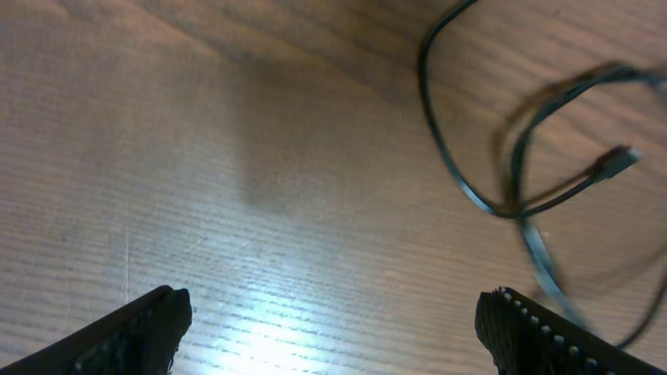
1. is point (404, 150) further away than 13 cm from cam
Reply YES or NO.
YES
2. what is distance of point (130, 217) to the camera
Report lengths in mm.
178 mm
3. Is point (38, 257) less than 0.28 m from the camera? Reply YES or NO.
YES
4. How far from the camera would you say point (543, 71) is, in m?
0.203 m
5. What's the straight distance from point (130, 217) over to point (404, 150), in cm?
15.4 cm
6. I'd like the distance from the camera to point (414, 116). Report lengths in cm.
19.4 cm
